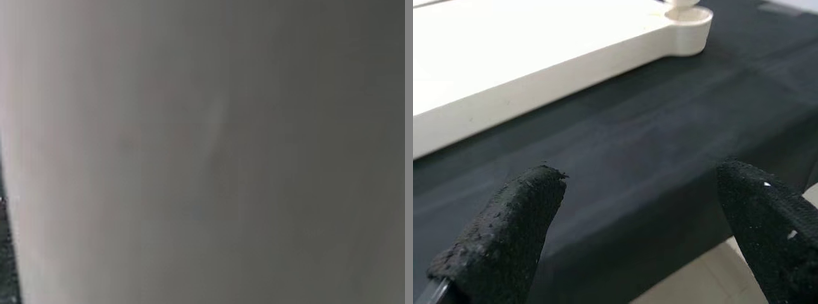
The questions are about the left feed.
<question>Q: distance between the surface at (357,169) and the surface at (102,195)? Roughly is fine. Don't use digits.</question>
<answer>Two centimetres</answer>
<question>For this image, is the surface at (386,46) less than 8 centimetres away from the camera?</question>
<answer>Yep</answer>
<question>Give me the depth of the surface at (102,195). Roughly is fine. Don't use digits.</question>
<answer>Six centimetres</answer>
